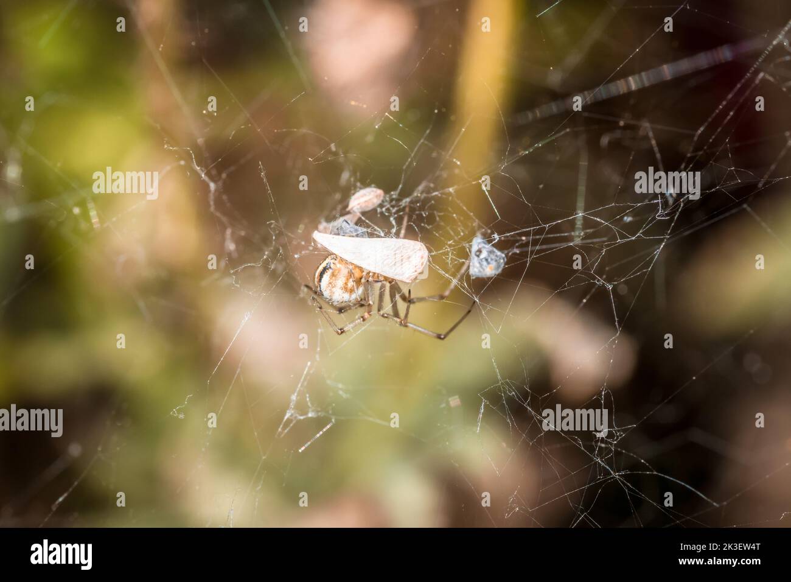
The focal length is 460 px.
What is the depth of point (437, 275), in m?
0.033
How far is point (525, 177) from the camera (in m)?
0.034
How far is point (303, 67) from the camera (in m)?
0.035
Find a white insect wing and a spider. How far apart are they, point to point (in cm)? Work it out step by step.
White insect wing: at (379, 254), depth: about 3.0 cm
Spider: at (371, 271), depth: about 3.0 cm
Gap in the image plane: about 0.1 cm
Depth gap = 3.0 - 3.0 = 0.0 cm
Total distance = sqrt(gap in the image plane^2 + depth gap^2) = sqrt(0.1^2 + 0.0^2) = 0.1 cm
